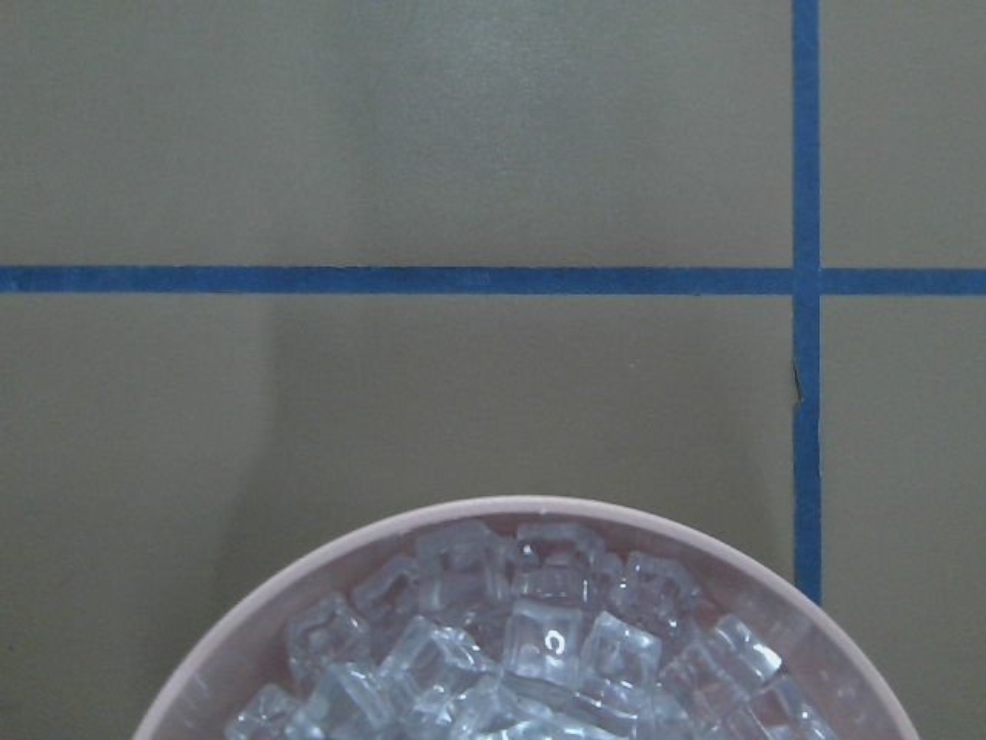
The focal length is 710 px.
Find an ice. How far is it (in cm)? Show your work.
Pixel: (327, 635)
Opposite edges: (288, 660), (360, 618)
Span in pixels = √((360 − 288)² + (660 − 618)²) = 83 px
Physical span ≈ 2.4 cm
Distance = focal length × physical span ÷ span in pixels = 710 × 2.4 ÷ 83 = 20.5 cm
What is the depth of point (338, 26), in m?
0.263
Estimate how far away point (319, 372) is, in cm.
26.0
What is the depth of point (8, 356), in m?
0.259
